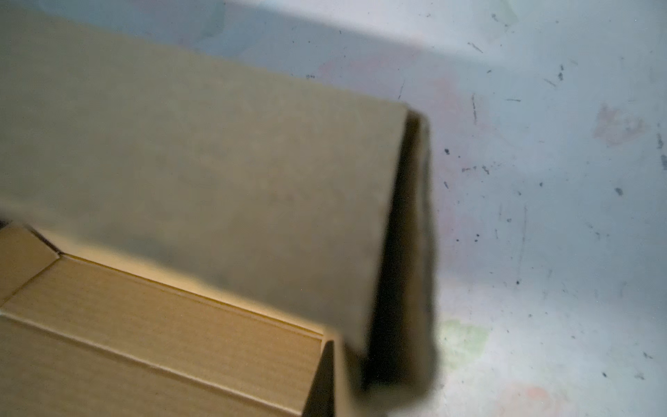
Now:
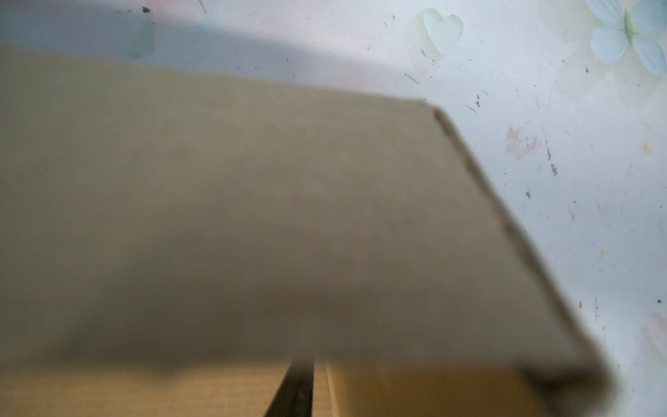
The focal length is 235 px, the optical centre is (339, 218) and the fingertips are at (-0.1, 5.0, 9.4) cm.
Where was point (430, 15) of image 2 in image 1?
out of view
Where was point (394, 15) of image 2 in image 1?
out of view
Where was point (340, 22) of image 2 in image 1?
out of view
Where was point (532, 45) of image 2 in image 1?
out of view
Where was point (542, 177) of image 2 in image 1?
[644, 171]
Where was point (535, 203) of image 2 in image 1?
[627, 203]
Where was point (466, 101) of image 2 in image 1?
[544, 73]
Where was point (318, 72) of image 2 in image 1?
[369, 43]
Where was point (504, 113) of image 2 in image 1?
[598, 88]
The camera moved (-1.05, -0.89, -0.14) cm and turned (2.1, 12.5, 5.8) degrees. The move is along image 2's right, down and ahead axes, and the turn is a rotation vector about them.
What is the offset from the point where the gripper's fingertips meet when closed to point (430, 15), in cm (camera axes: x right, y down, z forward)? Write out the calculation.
In image 1: out of view, so can't triangulate
Estimated depth ~ 17.9 cm
Right of the camera ~ 6.9 cm
Down from the camera ~ -14.5 cm
Offset = (right, down, depth) - fingertips = (6.9, -14.5, 17.9) - (-0.1, 5.0, 9.4) = (7.0, -19.5, 8.5) cm
Would the fingertips close on that exact spot? no
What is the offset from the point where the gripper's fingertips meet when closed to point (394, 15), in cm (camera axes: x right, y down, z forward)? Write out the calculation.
In image 1: out of view, so can't triangulate
Estimated depth ~ 17.4 cm
Right of the camera ~ 4.1 cm
Down from the camera ~ -14.1 cm
Offset = (right, down, depth) - fingertips = (4.1, -14.1, 17.4) - (-0.1, 5.0, 9.4) = (4.2, -19.1, 8.0) cm
Would the fingertips close on that exact spot? no
